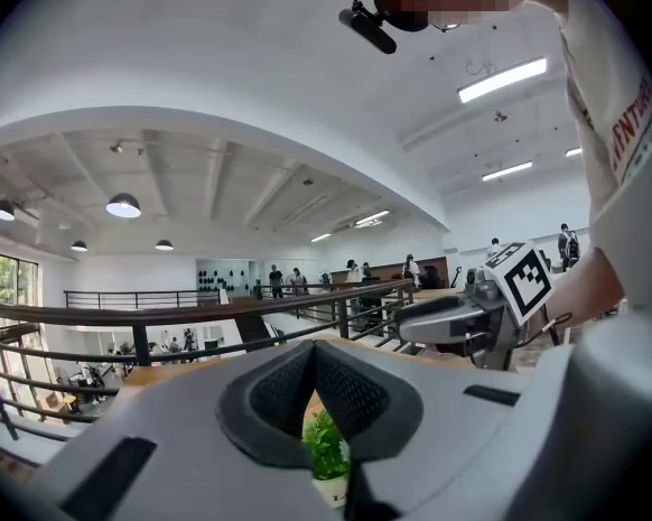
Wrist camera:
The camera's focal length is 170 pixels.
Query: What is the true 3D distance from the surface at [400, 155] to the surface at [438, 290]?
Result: 2.46 m.
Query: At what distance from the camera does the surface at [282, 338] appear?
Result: 0.92 m.
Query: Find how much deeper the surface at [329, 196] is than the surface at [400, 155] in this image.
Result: 2.16 m.
